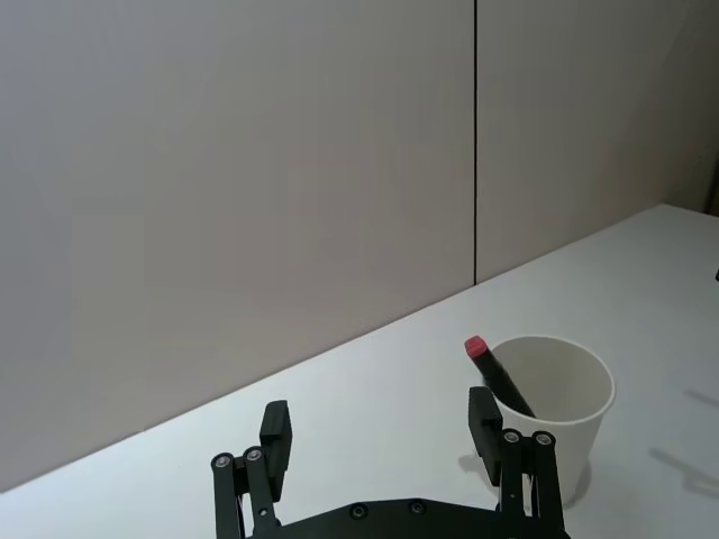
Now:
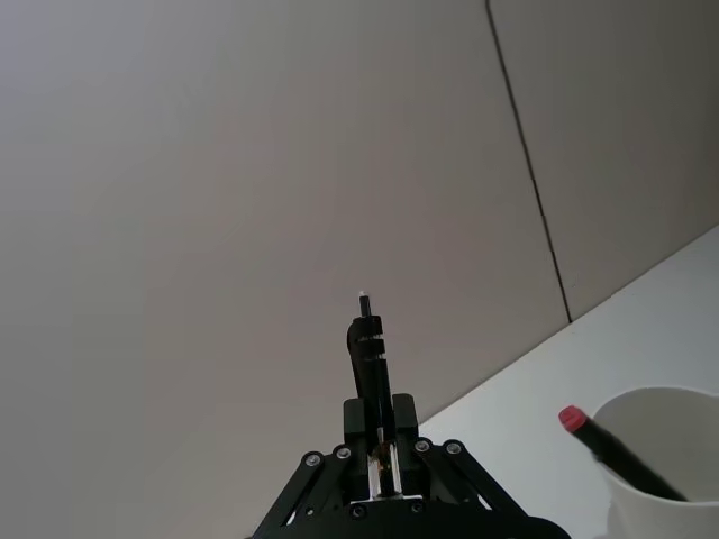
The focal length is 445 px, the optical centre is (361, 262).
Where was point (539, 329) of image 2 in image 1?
[448, 285]
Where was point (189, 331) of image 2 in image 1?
[113, 216]
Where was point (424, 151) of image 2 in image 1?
[384, 90]
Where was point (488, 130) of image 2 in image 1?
[446, 88]
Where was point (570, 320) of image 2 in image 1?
[475, 283]
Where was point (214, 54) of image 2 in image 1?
out of view
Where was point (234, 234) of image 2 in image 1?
[180, 125]
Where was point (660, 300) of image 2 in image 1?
[551, 278]
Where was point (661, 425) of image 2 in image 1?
[538, 367]
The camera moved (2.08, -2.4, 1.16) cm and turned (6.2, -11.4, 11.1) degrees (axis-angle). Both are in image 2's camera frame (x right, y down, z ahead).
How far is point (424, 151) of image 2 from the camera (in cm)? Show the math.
Match in image 1: (384, 90)
Lens distortion: small
With the camera's turn undone = (384, 90) rotated by (-6.2, 11.4, -11.1) degrees = (443, 130)
Parallax in y = 130 - 151 = -21 px
Pixels from centre = 130 - 262 = -132 px
Depth = (focal length * move down - pixels from centre * move ahead) / parallax = (445 * (-2.4) - (-132) * 1.16) / (-21) = (-1068 - (-153.12)) / (-21) = -914.88 / (-21) = 43.6 cm
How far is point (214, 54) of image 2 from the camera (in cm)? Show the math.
Match in image 1: out of view, so can't triangulate
Depth ~ 34.9 cm
